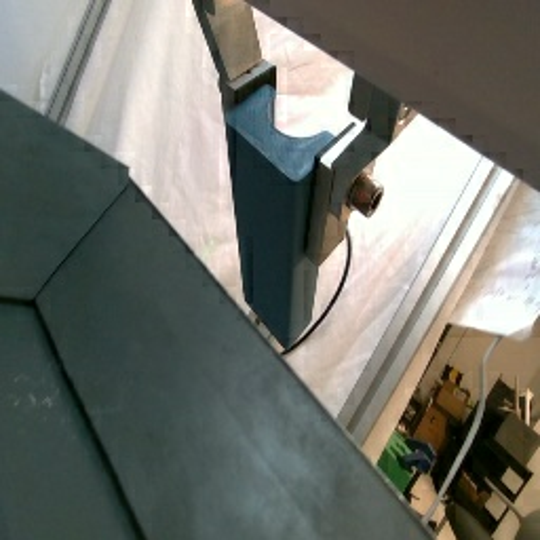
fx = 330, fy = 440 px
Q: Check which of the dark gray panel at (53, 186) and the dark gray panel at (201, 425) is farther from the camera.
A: the dark gray panel at (53, 186)
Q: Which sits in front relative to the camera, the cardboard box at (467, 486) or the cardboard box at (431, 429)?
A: the cardboard box at (467, 486)
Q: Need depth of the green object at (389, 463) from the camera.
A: approximately 80.8 cm
